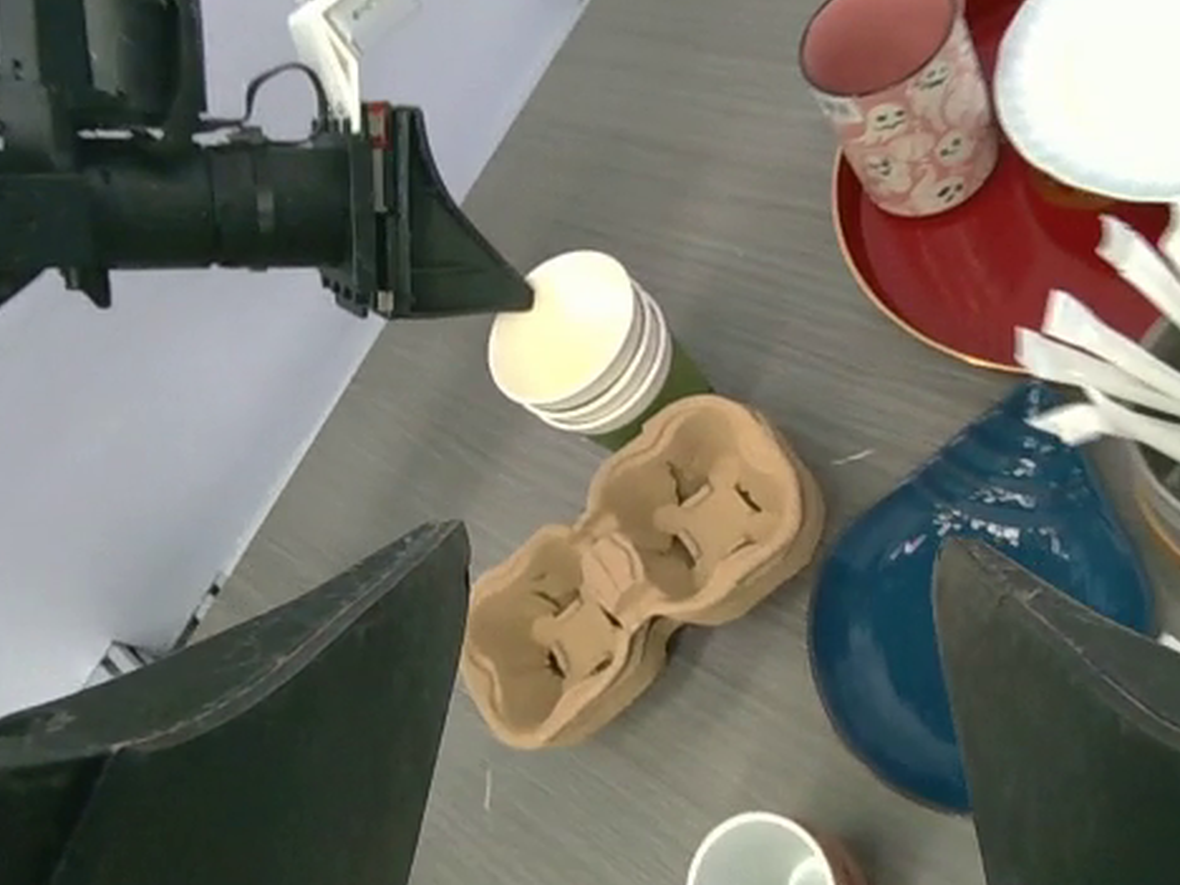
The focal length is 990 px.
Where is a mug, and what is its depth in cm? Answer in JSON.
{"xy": [888, 51], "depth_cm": 52.7}
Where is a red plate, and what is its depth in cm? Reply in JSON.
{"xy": [959, 278], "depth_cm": 57.9}
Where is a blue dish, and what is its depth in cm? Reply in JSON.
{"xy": [1009, 487], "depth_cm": 49.7}
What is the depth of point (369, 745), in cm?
10.9
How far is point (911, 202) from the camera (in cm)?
58.4
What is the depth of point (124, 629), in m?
0.797
